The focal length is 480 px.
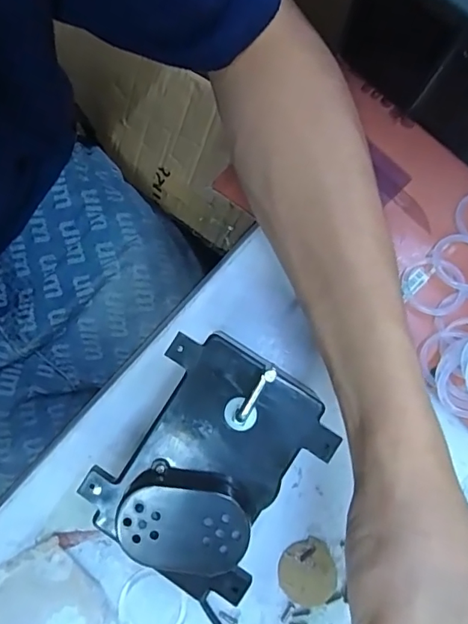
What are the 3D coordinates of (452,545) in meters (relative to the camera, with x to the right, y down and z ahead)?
(0.073, 0.078, 0.173)

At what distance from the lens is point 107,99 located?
1.704ft

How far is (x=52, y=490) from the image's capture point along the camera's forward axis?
248 mm

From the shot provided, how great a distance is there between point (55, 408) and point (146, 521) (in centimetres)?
28.7

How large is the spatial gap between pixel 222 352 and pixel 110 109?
414 millimetres

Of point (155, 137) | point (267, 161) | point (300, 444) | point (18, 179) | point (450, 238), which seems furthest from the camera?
point (155, 137)

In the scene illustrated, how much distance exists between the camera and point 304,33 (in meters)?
0.24

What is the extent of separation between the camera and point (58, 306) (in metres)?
0.43

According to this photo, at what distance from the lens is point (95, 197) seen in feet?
1.49

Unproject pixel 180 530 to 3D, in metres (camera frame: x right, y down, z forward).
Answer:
(-0.023, 0.090, 0.204)

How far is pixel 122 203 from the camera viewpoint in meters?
0.47

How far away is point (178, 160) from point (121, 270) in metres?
0.14

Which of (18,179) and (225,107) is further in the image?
(18,179)

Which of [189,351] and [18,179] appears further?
[18,179]

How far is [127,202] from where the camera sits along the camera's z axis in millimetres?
476

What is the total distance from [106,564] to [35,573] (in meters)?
0.03

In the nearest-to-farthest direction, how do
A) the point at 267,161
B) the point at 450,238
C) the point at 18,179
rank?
the point at 267,161, the point at 450,238, the point at 18,179

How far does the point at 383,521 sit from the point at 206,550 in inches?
2.83

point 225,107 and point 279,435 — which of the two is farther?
point 225,107

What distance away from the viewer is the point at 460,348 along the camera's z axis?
0.26 meters

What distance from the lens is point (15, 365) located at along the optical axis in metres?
0.44

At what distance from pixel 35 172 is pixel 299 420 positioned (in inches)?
13.82

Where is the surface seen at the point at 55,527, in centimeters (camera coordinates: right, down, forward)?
(-9.0, 10.8, 24.5)
